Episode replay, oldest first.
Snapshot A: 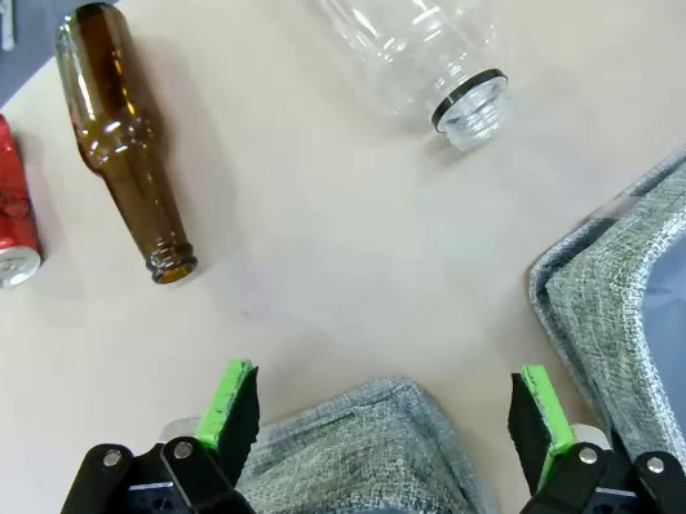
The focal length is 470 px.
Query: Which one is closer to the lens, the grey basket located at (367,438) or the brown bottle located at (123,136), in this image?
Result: the grey basket
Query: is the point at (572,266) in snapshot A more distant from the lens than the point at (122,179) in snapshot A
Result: no
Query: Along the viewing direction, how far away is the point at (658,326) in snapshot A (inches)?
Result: 8.0 inches
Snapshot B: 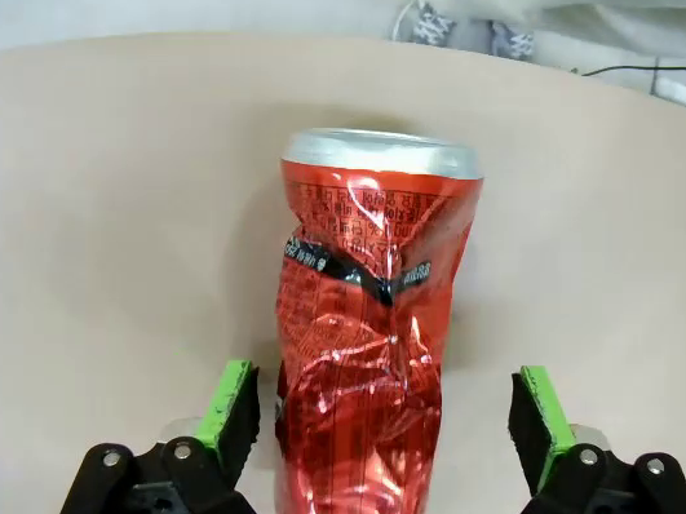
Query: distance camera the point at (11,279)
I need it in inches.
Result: 5.4 inches
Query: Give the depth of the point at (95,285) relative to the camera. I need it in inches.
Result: 5.6 inches
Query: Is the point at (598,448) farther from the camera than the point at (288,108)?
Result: no
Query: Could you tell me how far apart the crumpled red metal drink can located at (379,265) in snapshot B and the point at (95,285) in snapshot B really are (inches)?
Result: 3.9 inches
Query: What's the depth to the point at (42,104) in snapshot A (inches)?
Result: 11.9 inches
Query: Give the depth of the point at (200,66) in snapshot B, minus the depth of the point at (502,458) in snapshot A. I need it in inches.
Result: -3.6 inches
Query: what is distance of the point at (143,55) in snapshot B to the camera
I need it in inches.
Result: 5.0 inches
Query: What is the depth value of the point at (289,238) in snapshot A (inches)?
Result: 9.9 inches
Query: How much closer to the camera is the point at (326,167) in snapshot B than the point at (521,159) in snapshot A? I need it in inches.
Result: 5.3 inches
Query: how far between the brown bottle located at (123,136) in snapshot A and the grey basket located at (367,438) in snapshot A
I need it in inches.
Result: 7.7 inches
